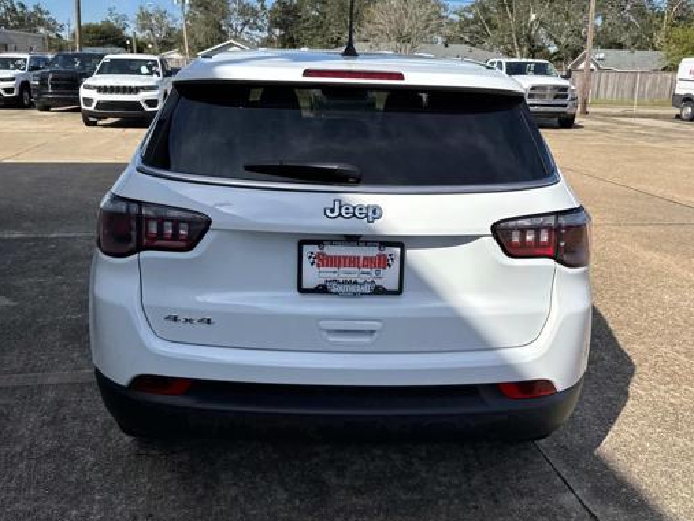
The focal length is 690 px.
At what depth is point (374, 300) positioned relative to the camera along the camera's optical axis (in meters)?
2.35

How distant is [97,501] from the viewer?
108 inches

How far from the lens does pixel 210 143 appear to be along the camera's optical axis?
2.41 metres

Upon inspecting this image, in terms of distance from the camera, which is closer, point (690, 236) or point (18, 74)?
point (690, 236)

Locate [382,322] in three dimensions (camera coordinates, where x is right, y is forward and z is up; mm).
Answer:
(120, 2345, -210)

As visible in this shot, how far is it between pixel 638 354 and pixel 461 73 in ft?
8.52

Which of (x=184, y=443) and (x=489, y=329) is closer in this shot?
(x=489, y=329)

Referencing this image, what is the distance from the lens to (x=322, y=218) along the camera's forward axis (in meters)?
2.25

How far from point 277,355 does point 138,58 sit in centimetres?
1797

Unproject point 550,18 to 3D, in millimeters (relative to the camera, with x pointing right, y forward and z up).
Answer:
(21056, 71001, 24953)

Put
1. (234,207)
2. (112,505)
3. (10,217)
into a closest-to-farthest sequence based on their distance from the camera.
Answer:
(234,207) < (112,505) < (10,217)

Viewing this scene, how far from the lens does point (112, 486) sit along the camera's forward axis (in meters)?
2.84

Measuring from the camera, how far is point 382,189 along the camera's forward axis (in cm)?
230

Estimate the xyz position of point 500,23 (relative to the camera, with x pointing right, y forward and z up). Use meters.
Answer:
(16.32, 73.22, 25.15)

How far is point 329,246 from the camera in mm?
2298

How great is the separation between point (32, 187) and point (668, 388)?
832 centimetres

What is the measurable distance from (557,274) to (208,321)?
48.3 inches

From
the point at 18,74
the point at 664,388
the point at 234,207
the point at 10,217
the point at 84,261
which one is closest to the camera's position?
the point at 234,207

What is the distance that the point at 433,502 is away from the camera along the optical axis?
2.82 metres

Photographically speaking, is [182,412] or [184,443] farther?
[184,443]

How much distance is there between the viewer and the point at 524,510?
9.15 feet

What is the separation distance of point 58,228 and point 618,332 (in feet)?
17.8

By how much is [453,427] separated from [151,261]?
1.18m
